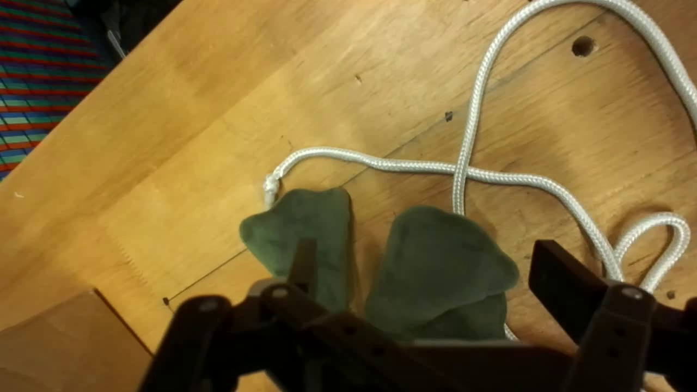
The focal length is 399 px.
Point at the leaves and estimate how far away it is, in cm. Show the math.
Position in the image: (439, 267)
Edge pixels: (380, 261), (506, 303)
Apparent span = √((506 − 380)² + (303 − 261)²) = 133 px
Actual span ≈ 6.8 cm
Depth = focal length × actual span ÷ apparent span = 399 × 6.8 ÷ 133 = 20.4 cm
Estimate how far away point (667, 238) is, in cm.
20.0
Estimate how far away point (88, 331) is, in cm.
27.3
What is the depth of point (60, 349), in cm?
25.2
